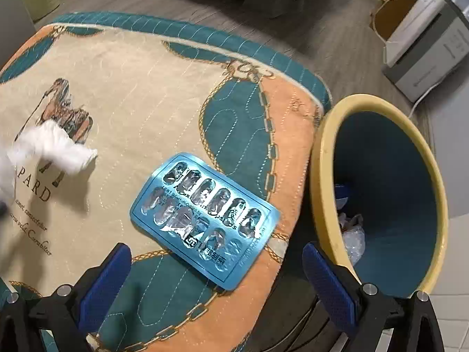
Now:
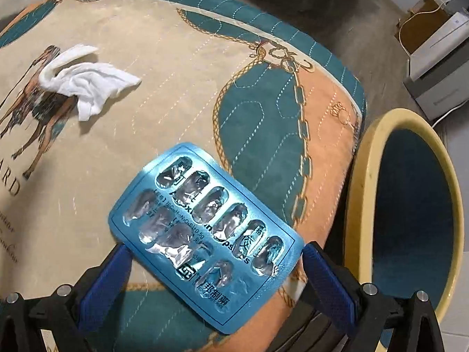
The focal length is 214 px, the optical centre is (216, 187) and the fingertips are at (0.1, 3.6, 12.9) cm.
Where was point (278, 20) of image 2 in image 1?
[243, 40]
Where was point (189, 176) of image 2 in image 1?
[186, 174]
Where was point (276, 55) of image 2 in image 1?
[243, 70]
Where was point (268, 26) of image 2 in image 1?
[235, 47]
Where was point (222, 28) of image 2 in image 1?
[199, 53]
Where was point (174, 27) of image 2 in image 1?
[161, 57]
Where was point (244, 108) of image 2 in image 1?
[222, 115]
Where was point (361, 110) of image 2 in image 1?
[322, 102]
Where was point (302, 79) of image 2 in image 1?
[265, 86]
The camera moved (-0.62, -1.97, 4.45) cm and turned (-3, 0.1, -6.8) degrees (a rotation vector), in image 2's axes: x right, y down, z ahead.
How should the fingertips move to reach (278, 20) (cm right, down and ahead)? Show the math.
Match in image 1: (243, 40)
Lens distortion: too large to triangulate
Depth by eye ~ 15.0 cm
Right of the camera ~ 5.8 cm
Down from the camera ~ -15.6 cm
Offset = (right, down, depth) - fingertips = (5.8, -15.6, 15.0) - (0.1, 3.6, 12.9) = (5.7, -19.2, 2.1) cm
Would closing now pinch that exact spot? no
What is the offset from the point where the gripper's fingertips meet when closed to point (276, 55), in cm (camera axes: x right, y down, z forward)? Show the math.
Match in image 1: (243, 70)
Lens distortion: too large to triangulate
Depth by eye ~ 14.4 cm
Right of the camera ~ 4.8 cm
Down from the camera ~ -10.6 cm
Offset = (right, down, depth) - fingertips = (4.8, -10.6, 14.4) - (0.1, 3.6, 12.9) = (4.7, -14.2, 1.5) cm
Would closing now pinch that exact spot? no
